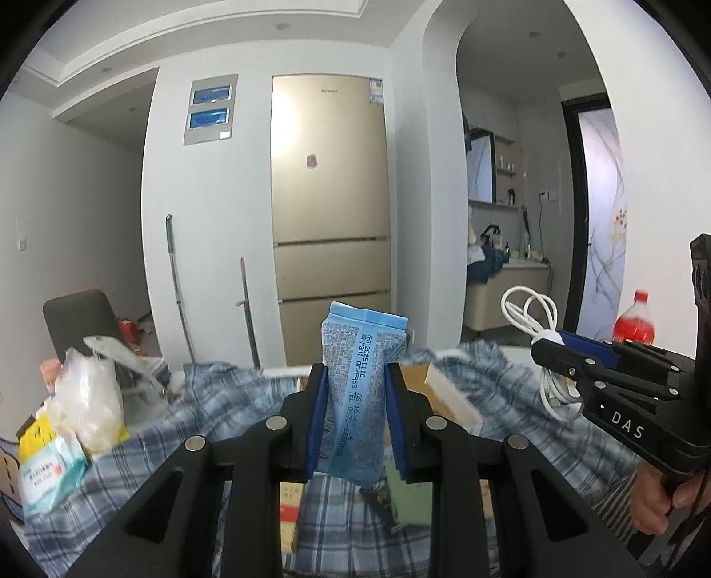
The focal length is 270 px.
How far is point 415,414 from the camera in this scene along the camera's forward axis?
83 mm

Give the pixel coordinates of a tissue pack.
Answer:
(48, 466)

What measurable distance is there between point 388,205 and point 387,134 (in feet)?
2.640

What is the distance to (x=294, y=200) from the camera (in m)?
1.076

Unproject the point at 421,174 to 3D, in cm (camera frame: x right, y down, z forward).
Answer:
(36.0, -68.8, 136.0)

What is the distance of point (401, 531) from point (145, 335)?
3.399 m

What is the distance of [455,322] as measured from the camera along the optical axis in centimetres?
151.9

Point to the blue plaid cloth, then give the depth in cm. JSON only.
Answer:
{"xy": [186, 427], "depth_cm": 30.3}

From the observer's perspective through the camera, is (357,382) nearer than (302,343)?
Yes

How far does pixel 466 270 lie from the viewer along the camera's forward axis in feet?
4.747

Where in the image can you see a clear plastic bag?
(87,395)

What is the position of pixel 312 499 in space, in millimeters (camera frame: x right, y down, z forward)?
(-49, 227, 249)

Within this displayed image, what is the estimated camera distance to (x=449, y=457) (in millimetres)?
61

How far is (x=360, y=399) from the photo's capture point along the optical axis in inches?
4.18

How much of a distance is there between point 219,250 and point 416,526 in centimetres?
166.6

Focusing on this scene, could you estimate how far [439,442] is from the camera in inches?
2.67

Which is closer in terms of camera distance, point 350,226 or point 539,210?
point 350,226

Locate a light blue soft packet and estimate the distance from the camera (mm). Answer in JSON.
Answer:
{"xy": [360, 378], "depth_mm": 109}

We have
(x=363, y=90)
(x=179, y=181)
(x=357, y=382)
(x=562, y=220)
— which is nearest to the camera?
(x=357, y=382)

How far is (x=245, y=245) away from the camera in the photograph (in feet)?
5.049

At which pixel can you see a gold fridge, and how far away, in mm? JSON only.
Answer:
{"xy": [331, 213], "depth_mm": 1127}

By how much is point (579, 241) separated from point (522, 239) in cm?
51.1
